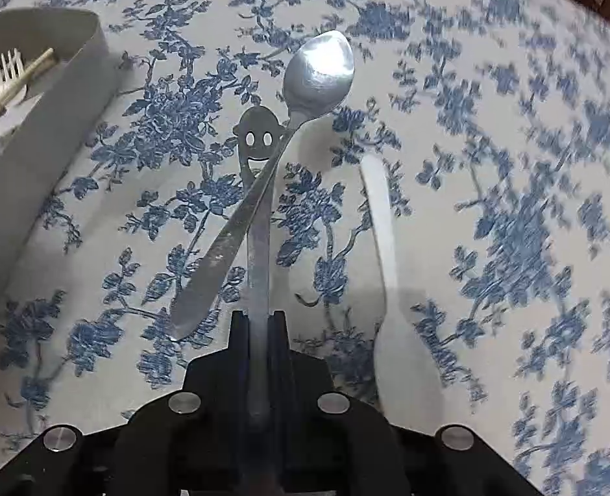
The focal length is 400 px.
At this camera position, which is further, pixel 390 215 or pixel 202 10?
pixel 202 10

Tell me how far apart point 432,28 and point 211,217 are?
0.850 ft

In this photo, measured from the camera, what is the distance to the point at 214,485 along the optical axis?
2.61 inches

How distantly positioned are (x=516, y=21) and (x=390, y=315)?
0.362 m

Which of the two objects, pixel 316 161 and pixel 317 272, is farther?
pixel 316 161

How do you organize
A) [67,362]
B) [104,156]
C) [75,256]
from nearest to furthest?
[67,362]
[75,256]
[104,156]

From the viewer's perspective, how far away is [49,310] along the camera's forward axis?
17.4 cm

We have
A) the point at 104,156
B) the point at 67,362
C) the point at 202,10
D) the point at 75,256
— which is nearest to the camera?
the point at 67,362

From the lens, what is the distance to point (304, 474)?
69 millimetres

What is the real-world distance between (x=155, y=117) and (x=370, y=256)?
15.4cm

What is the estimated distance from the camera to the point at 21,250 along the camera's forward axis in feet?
0.600

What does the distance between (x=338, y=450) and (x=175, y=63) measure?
0.857 feet

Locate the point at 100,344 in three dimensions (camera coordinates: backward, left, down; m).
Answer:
(-0.172, 0.097, 0.048)

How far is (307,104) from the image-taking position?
0.165 meters

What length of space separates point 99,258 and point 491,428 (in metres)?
0.224

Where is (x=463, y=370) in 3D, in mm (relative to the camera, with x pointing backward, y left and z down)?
(-189, -83, 63)

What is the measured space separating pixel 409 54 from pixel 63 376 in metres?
0.316

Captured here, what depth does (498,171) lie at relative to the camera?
0.801 feet

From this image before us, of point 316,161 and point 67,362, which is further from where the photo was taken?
point 316,161

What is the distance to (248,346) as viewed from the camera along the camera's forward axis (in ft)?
0.336

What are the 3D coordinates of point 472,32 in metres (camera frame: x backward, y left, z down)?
(-0.310, -0.163, -0.196)

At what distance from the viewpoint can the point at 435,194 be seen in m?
0.229

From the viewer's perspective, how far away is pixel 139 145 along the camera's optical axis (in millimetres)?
218
